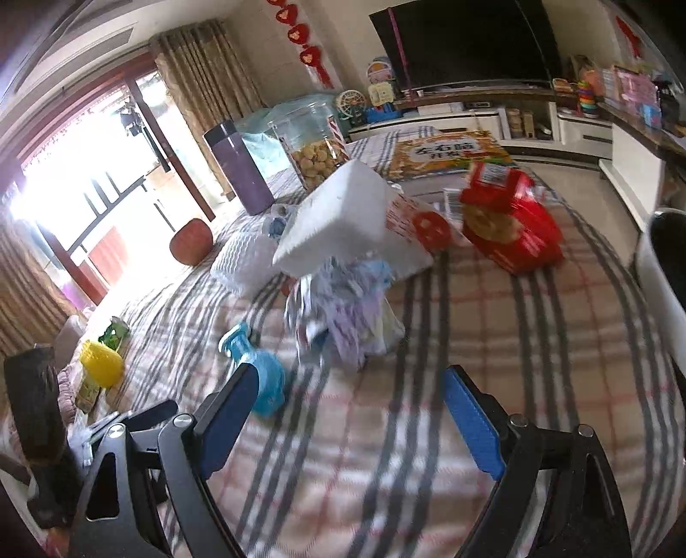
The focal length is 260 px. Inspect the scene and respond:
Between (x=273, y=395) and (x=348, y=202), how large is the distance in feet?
0.408

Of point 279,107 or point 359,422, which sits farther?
point 279,107

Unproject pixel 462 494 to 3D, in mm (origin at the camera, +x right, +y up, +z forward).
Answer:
(49, -87, 82)

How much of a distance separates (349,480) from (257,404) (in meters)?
0.077

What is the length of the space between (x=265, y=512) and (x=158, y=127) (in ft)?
8.447

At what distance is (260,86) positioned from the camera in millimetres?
1942

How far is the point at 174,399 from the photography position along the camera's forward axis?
0.647ft

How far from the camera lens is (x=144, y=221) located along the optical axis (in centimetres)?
245.2

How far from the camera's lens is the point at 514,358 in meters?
0.119

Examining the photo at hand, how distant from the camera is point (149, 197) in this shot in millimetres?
2418

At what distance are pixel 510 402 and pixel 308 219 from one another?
14.4 cm

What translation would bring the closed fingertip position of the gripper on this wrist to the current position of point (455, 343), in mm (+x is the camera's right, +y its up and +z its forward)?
(60, 8, 12)

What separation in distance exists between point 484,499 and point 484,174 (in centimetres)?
16.8

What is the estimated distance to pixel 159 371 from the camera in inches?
9.37

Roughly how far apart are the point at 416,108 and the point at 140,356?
1.894 metres

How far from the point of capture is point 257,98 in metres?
1.994

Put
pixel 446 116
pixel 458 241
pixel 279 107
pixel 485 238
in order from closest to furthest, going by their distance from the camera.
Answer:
pixel 485 238
pixel 458 241
pixel 446 116
pixel 279 107

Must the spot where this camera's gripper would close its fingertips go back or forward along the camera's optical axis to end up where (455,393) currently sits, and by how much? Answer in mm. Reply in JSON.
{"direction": "back", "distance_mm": 36}

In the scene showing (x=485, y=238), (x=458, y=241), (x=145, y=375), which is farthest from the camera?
(x=145, y=375)

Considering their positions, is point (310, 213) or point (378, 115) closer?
point (310, 213)

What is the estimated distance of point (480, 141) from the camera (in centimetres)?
28.8

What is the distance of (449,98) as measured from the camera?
1.204 meters

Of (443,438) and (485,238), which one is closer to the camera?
(443,438)

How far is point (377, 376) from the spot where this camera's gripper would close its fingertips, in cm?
2.7

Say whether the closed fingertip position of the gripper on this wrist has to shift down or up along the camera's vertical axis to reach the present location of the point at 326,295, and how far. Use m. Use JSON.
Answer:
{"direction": "up", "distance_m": 0.036}

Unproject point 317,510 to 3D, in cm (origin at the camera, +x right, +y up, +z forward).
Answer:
(-1.6, -11.1, 10.1)

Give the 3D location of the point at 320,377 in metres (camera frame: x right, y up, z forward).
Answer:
(-0.018, -0.054, 0.164)
